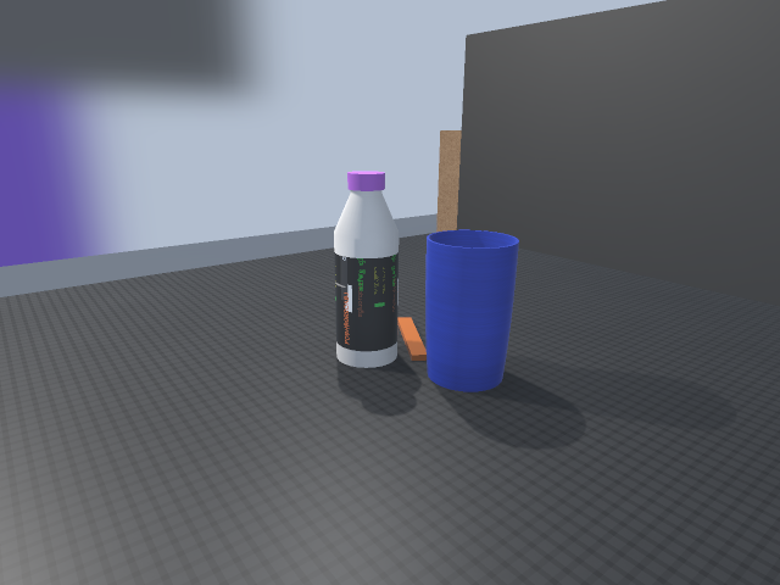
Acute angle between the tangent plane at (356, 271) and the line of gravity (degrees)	0°
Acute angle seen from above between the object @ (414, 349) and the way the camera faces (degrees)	7°
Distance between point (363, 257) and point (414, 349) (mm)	104 mm
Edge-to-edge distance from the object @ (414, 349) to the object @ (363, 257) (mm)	11 mm
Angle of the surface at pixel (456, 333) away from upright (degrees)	2°
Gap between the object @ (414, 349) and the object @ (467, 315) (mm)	7 mm
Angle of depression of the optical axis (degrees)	17°
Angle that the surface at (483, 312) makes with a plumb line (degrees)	1°
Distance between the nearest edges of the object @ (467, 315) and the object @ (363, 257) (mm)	28 mm
